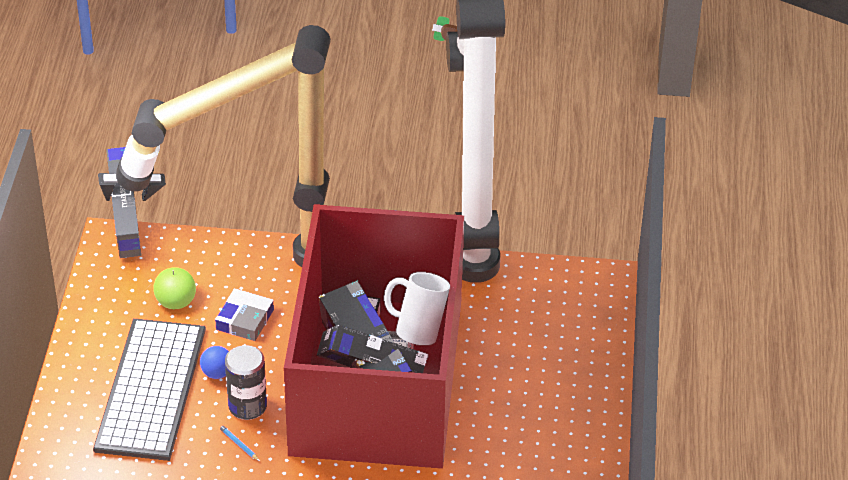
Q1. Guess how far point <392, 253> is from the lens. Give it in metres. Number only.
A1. 3.81

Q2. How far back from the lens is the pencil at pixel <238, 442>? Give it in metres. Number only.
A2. 3.65

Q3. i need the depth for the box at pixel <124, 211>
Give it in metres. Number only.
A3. 3.89

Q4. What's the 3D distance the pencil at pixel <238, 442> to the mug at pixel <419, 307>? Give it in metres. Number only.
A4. 0.38

